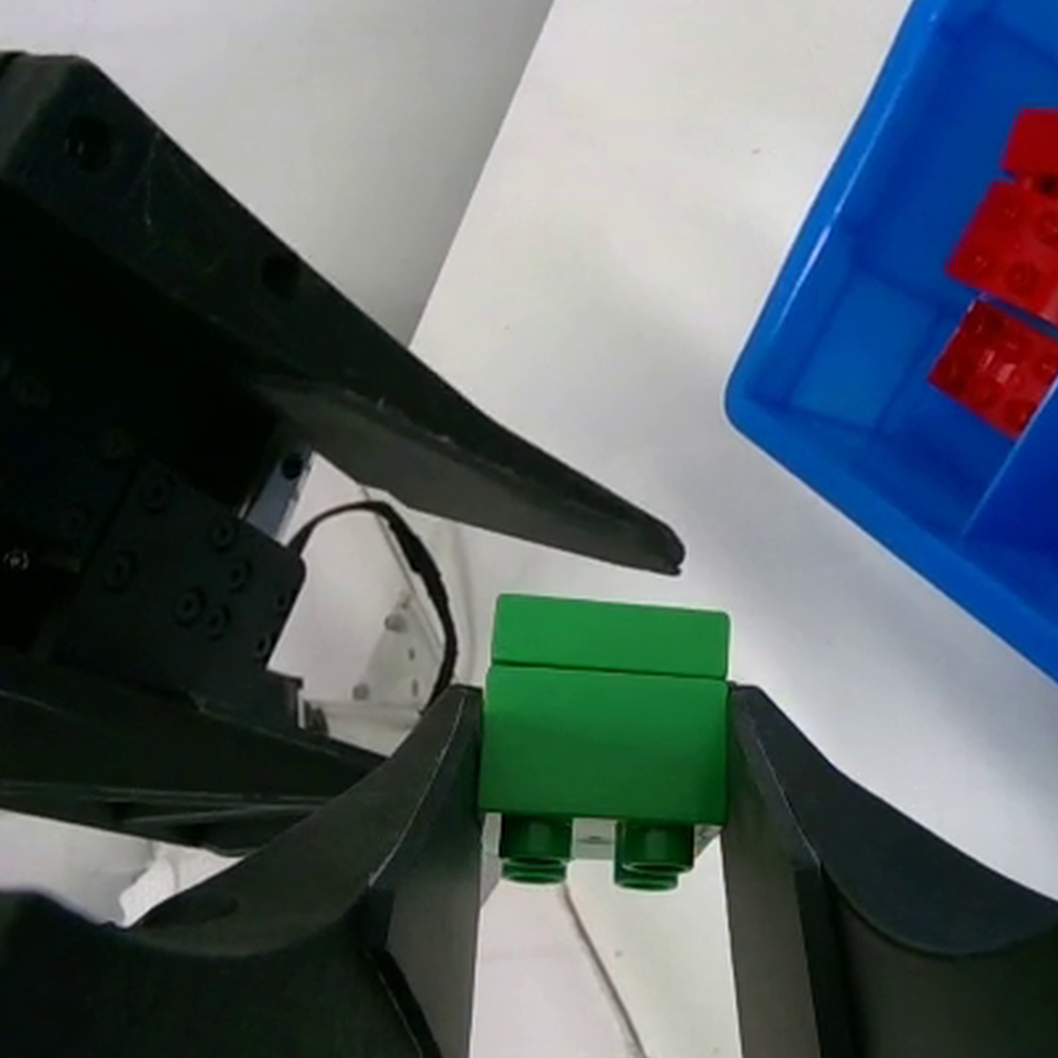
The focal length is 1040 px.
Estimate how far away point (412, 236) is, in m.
0.779
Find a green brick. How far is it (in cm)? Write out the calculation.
Pixel: (539, 631)
Endpoints: (494, 628), (725, 646)
Apparent size = sqrt((725 - 494)^2 + (646 - 628)^2) = 232 px
Real size ≈ 3.0 cm
Distance = focal length * real size / apparent size = 1040 * 3.0 / 232 = 13.4 cm
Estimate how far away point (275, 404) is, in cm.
18.1
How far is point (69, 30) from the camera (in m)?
0.608
